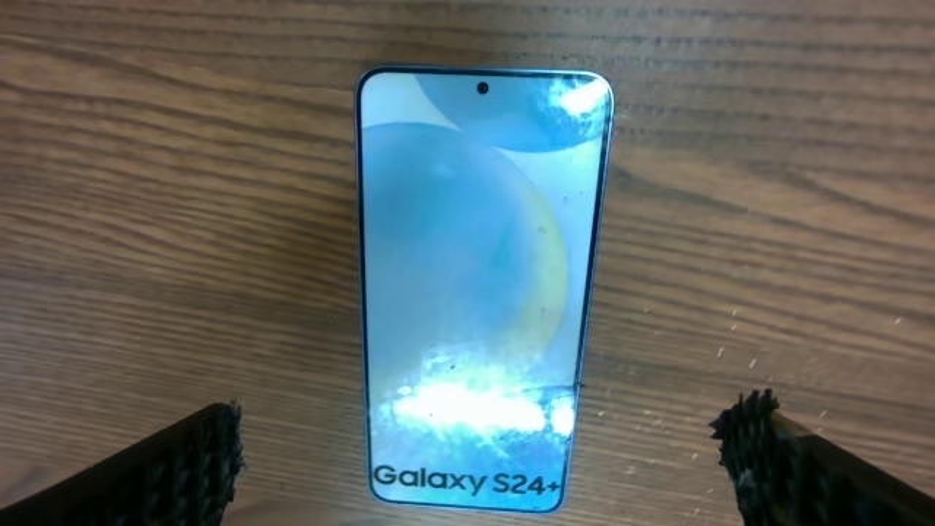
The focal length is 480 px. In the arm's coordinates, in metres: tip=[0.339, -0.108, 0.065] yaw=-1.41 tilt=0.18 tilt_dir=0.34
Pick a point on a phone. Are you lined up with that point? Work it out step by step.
Phone: at (485, 139)
Spot straight below the gripper: (472, 311)
Error right in the picture ≈ 0.004 m
Error up in the picture ≈ 0.056 m
Picture right, in the arm's axes = (cos(yaw), sin(yaw)) = (cos(-1.41), sin(-1.41)) = (0.160, -0.987)
Picture up, in the arm's axes = (-sin(yaw), cos(yaw)) = (0.987, 0.160)
Move = error right * picture right + error up * picture up = 0.004 * (0.160, -0.987) + 0.056 * (0.987, 0.160) = (0.056, 0.005) m
Goal = tip + move = (0.339, -0.108) + (0.056, 0.005) = (0.395, -0.103) m
Distance to move = sqrt(0.056^2 + 0.005^2) = 0.056 m
Lined up (within 0.02 m)? 0.056 >= 0.02, so no
